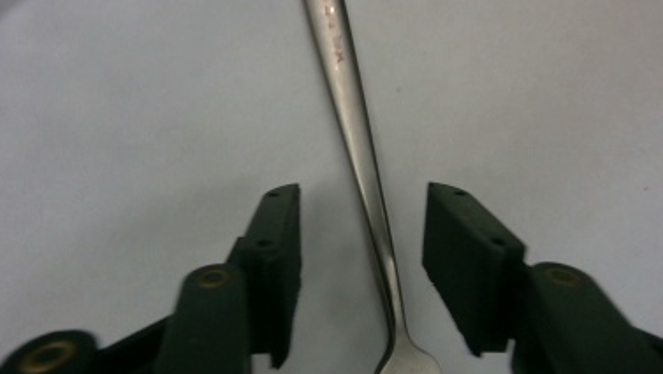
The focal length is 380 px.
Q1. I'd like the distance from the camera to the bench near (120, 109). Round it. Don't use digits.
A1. twelve centimetres

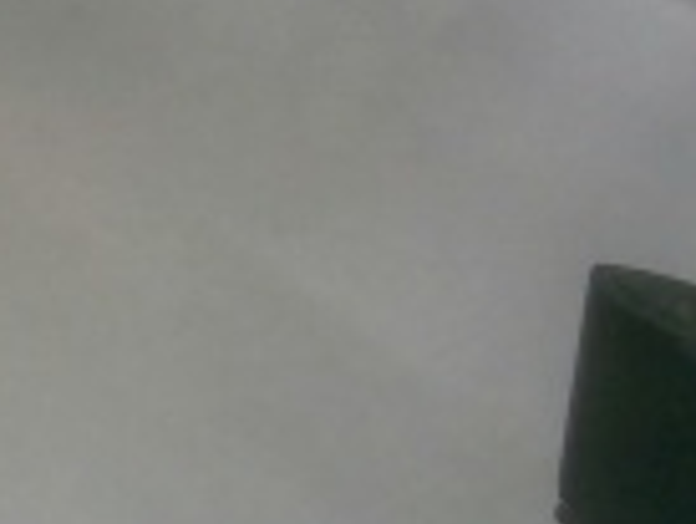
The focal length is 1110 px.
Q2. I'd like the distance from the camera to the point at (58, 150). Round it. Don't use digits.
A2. twenty-two centimetres

